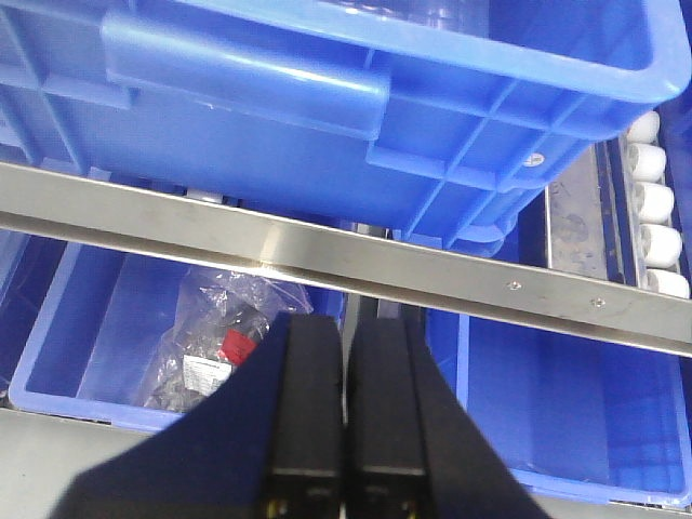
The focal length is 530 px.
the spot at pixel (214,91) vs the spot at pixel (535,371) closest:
spot at pixel (214,91)
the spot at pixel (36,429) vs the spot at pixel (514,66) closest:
spot at pixel (514,66)
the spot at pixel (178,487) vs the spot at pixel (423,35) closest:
spot at pixel (178,487)
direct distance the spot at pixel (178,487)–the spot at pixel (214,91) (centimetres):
18.3
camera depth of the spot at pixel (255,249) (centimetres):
33.2
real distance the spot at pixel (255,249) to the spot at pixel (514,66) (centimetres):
18.8
